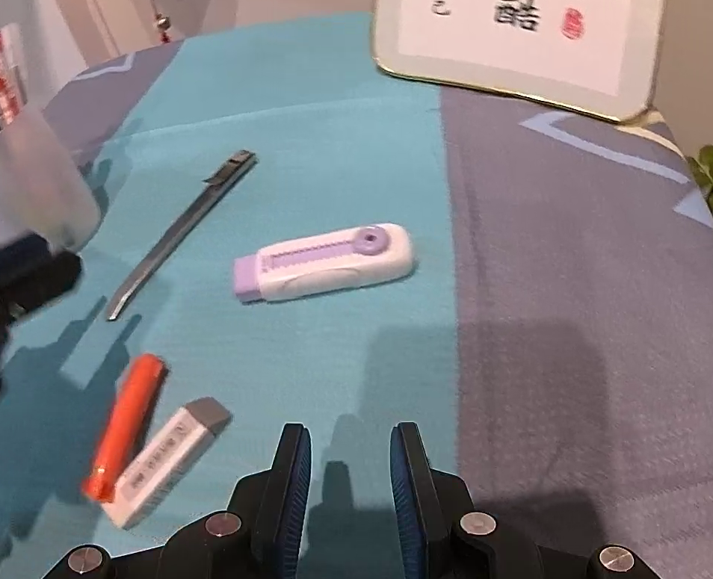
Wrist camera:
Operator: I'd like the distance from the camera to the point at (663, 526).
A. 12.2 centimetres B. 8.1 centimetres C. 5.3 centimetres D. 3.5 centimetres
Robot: A.
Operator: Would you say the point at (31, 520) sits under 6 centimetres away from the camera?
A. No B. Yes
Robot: A.
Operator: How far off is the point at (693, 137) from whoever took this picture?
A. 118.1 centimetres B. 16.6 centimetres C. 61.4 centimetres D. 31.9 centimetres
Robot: C.
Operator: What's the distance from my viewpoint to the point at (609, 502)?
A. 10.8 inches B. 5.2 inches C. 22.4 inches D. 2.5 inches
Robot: B.
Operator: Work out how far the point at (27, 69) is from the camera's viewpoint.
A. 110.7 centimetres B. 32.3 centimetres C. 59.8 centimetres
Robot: C.
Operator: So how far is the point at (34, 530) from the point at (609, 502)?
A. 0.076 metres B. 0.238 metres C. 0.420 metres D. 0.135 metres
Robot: B.
